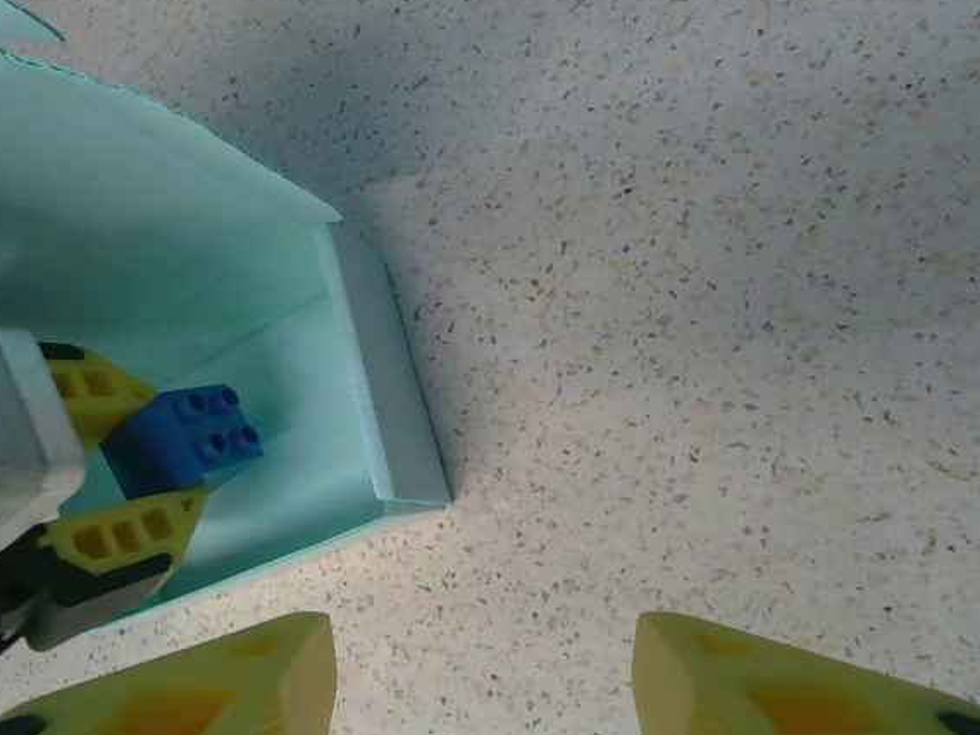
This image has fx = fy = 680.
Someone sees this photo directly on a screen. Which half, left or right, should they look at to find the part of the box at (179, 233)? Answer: left
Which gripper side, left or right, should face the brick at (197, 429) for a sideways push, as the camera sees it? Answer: left
